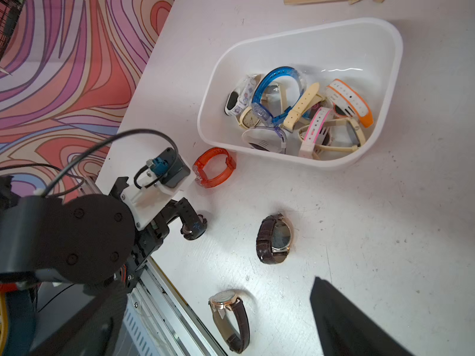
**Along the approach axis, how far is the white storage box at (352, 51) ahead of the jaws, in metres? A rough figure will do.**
Around 0.24 metres forward.

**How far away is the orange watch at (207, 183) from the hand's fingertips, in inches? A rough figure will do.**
10 inches.

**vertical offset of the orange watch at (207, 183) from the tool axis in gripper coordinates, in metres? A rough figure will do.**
It's 0.08 metres down.

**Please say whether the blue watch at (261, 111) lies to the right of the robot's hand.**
yes

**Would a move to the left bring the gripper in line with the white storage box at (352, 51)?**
no

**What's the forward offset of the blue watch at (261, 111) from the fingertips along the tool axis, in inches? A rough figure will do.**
Looks like 10 inches.

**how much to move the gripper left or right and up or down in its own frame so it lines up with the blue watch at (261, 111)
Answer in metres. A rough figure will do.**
Move 0.06 metres right and 0.04 metres up.

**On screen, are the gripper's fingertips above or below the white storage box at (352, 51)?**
In the photo, the gripper's fingertips are below the white storage box at (352, 51).

